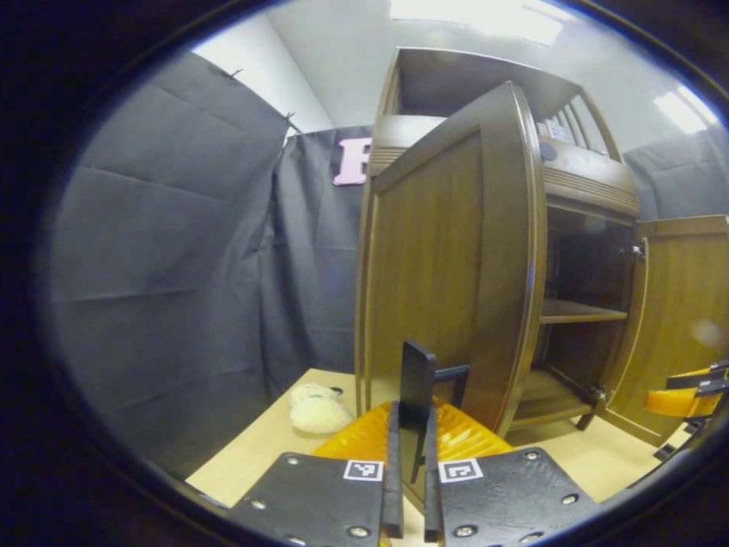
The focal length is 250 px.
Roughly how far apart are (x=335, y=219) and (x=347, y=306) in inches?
16.81

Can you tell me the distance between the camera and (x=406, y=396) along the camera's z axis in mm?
128

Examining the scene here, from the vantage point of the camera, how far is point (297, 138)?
1.09 meters

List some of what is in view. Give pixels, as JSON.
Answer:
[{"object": "shelf", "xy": [579, 310]}]

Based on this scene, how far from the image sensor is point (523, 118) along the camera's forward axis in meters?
0.10

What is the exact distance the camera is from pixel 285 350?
1.06 m

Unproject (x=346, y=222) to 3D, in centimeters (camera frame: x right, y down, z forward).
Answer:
(-8.1, -25.1, 103.1)

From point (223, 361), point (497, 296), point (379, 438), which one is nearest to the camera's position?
point (379, 438)

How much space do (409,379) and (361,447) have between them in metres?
0.06

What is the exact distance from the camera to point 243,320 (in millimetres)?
956

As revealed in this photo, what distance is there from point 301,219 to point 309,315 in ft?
1.60

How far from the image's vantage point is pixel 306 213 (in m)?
1.06

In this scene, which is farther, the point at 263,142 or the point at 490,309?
the point at 263,142

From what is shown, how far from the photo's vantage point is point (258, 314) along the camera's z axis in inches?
41.14

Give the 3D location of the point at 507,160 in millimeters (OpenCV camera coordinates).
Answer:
(90, -86, 123)

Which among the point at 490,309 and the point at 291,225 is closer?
the point at 490,309

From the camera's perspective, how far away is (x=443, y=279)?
0.19m

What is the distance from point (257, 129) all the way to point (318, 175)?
439 mm
